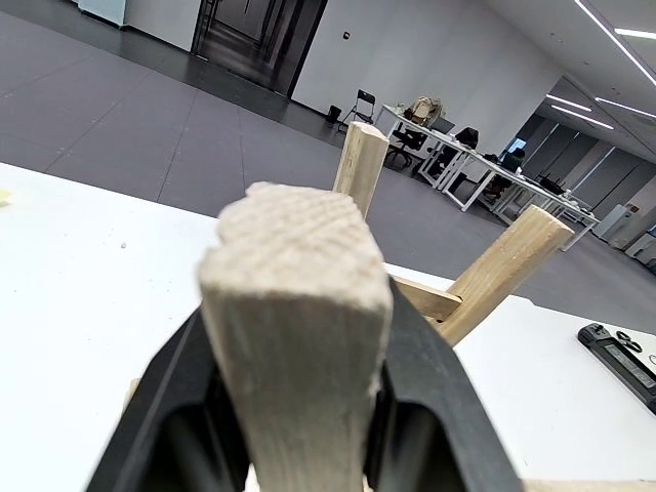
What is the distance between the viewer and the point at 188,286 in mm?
334

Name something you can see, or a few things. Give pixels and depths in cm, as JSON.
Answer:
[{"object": "slanting leg", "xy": [298, 339], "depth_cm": 5.2}]

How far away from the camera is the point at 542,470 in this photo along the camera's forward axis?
347mm

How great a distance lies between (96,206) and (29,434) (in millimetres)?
260

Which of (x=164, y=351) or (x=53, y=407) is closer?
(x=164, y=351)

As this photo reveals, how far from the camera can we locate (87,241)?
0.323 meters

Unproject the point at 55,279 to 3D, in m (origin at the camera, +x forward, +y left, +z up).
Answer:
(0.277, 0.238, -0.020)

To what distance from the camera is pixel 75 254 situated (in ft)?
0.999

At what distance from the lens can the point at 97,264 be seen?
307 millimetres

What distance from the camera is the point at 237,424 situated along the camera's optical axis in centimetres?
6.2

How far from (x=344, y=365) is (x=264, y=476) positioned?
3.7cm

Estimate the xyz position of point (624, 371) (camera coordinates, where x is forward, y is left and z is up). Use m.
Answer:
(0.626, -0.613, -0.233)

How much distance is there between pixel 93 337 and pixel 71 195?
0.675ft

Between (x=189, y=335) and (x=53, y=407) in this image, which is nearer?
(x=189, y=335)

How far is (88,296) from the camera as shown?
0.277 m

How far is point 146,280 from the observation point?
1.040 feet

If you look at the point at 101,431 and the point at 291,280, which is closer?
the point at 291,280
